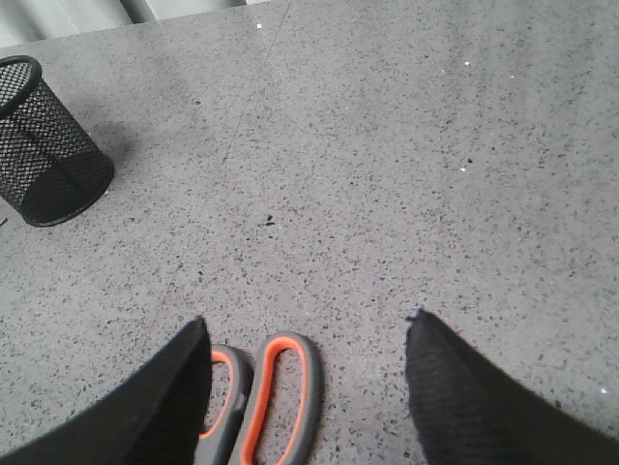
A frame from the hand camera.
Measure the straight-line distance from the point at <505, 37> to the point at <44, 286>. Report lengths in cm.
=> 38.6 cm
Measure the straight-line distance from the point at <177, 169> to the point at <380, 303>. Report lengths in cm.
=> 20.8 cm
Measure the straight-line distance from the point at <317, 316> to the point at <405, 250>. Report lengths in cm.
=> 6.3 cm
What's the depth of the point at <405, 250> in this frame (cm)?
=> Depth: 27.0 cm.
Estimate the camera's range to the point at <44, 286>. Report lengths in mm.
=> 332 mm from the camera.
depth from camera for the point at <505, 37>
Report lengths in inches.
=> 14.5 in.
